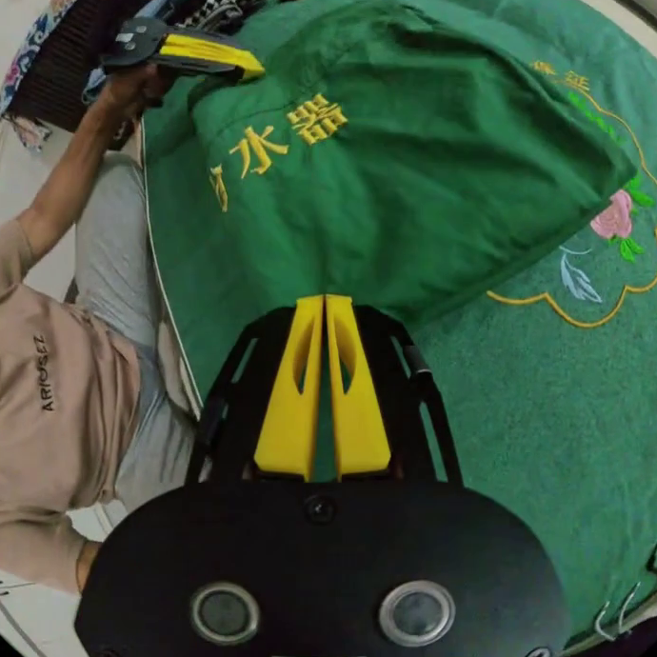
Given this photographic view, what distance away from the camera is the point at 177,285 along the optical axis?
0.325 metres

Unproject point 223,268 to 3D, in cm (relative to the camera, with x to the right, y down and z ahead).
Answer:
(-12.3, -6.9, 29.3)

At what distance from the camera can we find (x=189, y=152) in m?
0.328

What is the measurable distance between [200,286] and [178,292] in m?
0.046

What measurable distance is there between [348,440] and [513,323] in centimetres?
18.3

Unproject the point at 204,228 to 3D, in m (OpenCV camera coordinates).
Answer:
(-0.160, -0.125, 0.307)

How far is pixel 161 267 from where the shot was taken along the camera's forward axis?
13.43 inches

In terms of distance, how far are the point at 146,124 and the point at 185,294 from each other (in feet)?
1.613

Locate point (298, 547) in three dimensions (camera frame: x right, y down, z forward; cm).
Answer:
(-0.6, 4.1, 4.1)

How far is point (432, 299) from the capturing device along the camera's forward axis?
19.6 centimetres

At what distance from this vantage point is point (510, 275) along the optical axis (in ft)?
0.590

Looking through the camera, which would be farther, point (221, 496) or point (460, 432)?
point (460, 432)

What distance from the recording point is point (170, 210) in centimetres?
33.6

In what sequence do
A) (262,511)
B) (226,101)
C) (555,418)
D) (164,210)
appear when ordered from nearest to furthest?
(262,511)
(555,418)
(226,101)
(164,210)

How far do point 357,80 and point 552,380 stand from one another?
319mm

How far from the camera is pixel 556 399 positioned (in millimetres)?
163

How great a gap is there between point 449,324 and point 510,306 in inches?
2.05

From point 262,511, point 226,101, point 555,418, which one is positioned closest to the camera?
point 262,511

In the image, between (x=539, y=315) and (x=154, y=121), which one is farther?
(x=154, y=121)

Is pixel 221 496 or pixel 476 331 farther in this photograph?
pixel 476 331

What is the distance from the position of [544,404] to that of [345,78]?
1.134 ft

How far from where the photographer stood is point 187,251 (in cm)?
31.8

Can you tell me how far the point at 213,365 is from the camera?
0.975 ft
